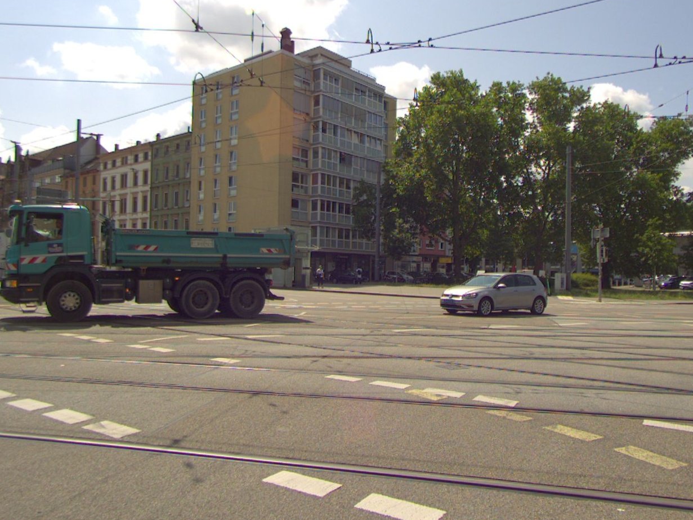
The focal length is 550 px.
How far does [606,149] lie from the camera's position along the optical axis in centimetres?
5011

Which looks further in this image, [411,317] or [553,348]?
[411,317]

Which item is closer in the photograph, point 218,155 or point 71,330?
point 71,330

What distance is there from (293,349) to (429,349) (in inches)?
91.9

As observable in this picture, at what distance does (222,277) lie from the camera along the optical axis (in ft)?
53.7

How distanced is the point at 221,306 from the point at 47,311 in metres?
4.93

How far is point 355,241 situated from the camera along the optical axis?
63886 mm

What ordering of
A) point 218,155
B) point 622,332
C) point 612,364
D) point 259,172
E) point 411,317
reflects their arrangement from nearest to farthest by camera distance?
point 612,364 < point 622,332 < point 411,317 < point 259,172 < point 218,155

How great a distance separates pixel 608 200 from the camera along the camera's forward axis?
59.0 m

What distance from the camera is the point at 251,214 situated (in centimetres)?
5848

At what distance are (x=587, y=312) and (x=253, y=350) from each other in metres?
13.6

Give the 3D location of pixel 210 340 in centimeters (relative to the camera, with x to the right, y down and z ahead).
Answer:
(-247, 139, 998)

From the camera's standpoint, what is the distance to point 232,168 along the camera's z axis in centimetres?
6078

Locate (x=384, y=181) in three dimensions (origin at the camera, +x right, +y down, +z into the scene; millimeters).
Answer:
(3753, -7474, 55032)

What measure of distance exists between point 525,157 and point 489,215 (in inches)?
236

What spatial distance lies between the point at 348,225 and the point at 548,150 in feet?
73.9

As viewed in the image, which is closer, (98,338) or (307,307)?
(98,338)

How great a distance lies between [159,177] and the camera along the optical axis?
70448mm

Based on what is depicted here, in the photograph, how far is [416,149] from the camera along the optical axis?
178ft

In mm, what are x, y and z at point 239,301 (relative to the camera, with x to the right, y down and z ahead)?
(-3181, 1177, 16368)

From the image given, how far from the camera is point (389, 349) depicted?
9637 millimetres

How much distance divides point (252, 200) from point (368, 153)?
15742 millimetres

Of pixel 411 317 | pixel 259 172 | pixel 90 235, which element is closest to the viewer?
pixel 90 235
